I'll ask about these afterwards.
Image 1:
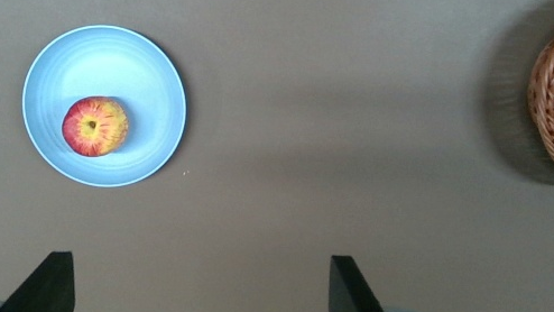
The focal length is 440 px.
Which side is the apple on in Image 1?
left
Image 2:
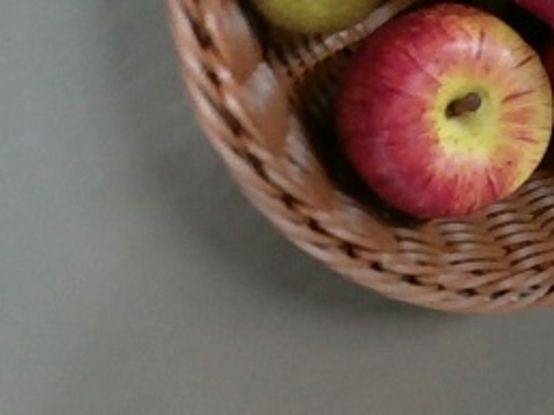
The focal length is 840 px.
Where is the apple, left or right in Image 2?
right
